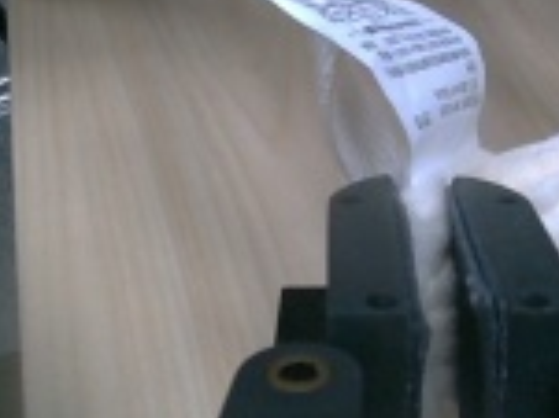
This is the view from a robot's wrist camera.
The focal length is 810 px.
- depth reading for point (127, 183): 21.4 centimetres.
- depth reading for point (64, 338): 19.0 centimetres.
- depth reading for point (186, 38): 24.4 centimetres.
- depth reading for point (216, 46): 23.9 centimetres.
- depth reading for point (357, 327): 7.6 centimetres.
